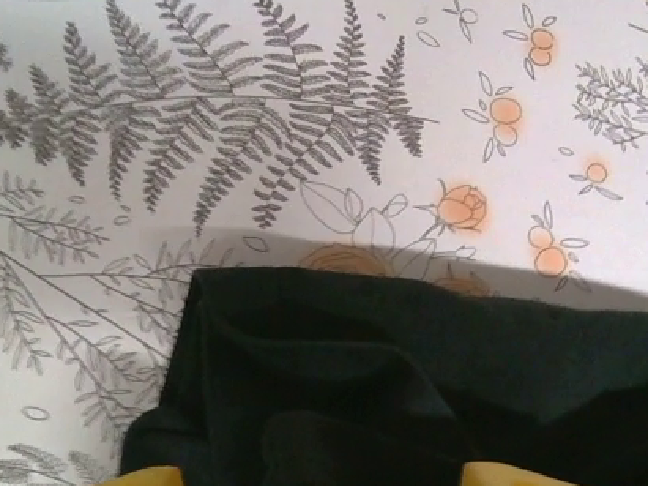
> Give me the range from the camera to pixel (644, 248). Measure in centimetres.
Estimated at 23.8 centimetres.
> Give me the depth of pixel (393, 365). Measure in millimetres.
204 millimetres, roughly.
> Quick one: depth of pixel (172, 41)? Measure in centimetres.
Looks like 22.8 centimetres.
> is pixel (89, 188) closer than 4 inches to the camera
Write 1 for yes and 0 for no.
0
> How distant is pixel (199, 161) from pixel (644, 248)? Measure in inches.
It comes to 6.8 inches.
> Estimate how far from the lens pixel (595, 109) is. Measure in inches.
Pixel (595, 109) sits about 9.8 inches away.
